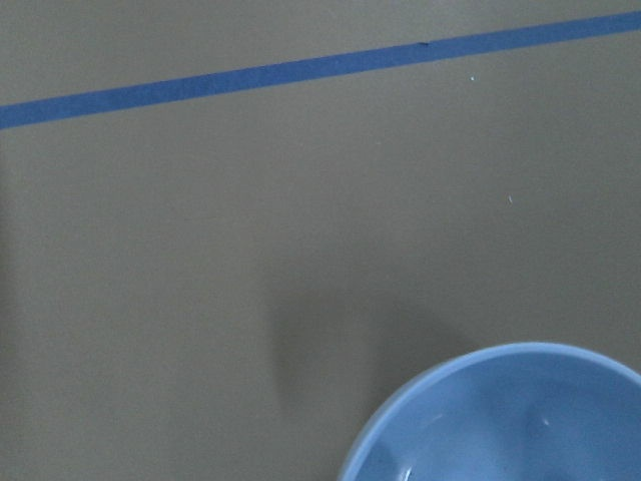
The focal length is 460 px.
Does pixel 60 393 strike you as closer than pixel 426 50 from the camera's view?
Yes

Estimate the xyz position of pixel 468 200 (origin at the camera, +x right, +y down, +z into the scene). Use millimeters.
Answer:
(68, -19, 213)

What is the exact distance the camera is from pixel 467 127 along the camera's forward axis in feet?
0.71

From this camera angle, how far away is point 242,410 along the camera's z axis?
0.19 metres

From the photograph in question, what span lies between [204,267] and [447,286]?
106mm

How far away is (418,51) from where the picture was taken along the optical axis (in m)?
0.22

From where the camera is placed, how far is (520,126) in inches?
8.70

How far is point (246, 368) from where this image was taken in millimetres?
192

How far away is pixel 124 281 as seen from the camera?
7.52 inches

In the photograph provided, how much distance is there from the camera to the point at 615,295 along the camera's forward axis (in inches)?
8.48

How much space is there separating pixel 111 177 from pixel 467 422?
178 millimetres

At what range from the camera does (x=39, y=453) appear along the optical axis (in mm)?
179

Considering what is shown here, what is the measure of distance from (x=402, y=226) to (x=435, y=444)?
0.298 ft

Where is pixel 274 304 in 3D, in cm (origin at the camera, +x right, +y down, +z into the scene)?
(-1.9, 2.6, 19.7)

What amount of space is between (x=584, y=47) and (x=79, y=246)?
0.25 metres

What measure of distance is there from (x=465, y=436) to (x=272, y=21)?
0.20 metres

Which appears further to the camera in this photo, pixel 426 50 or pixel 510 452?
pixel 426 50

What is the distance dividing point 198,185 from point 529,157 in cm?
15.3

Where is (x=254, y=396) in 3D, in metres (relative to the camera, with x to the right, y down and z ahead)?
(-0.027, 0.063, 0.191)

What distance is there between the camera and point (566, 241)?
216mm

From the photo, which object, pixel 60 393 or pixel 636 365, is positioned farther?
pixel 636 365
